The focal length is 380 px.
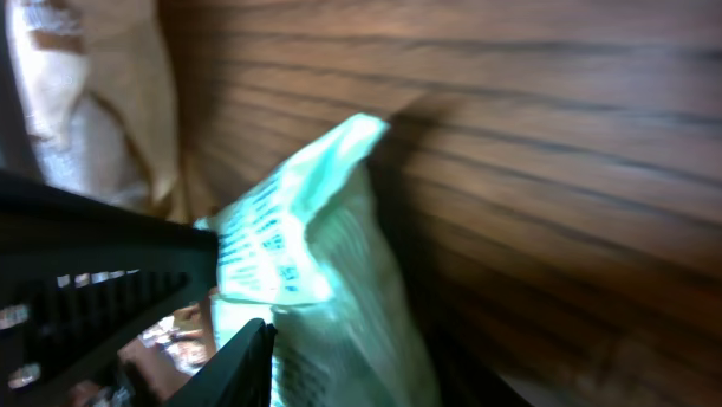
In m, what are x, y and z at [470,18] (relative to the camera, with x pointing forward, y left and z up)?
(0.066, -0.019, 0.032)

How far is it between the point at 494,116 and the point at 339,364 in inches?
2.28

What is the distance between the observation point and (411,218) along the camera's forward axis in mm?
89

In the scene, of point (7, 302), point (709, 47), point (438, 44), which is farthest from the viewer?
point (7, 302)

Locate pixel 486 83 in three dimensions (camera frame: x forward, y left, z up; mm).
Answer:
(68, -22, 21)

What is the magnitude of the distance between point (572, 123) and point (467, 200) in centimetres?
2.4

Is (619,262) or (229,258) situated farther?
(229,258)

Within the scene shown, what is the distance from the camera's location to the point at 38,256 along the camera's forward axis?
0.315 feet

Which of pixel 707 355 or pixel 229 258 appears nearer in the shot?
pixel 707 355

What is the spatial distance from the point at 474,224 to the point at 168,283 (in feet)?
0.355

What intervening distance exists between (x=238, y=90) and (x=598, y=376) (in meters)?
0.120

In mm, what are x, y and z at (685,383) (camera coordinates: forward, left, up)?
(61, -52, -29)

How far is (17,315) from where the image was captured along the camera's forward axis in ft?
0.331

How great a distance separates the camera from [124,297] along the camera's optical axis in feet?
0.413

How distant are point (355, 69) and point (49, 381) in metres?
0.122

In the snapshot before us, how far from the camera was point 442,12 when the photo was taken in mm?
69

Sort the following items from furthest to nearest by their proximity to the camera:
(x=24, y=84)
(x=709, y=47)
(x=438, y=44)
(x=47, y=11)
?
(x=24, y=84)
(x=47, y=11)
(x=438, y=44)
(x=709, y=47)

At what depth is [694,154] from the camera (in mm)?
52

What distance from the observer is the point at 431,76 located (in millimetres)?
75

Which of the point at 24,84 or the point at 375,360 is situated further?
the point at 24,84

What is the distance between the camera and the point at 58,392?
0.112 metres

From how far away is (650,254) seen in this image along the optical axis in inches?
2.31

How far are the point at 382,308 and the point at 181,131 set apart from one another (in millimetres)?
128
